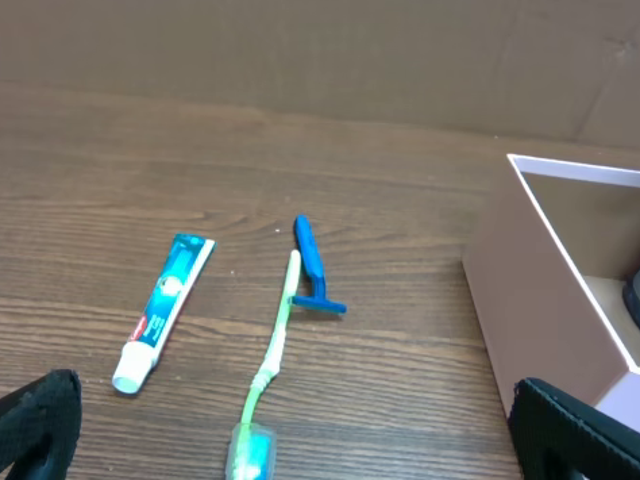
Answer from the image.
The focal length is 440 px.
Question: Using clock directions with 12 straight ahead, is the toothpaste nearer 3 o'clock or 9 o'clock for someone behind the camera facing the same way?
Answer: 9 o'clock

Question: Relative to the toothpaste, is a leftward gripper move in the camera view a move away from or toward it?
Answer: toward

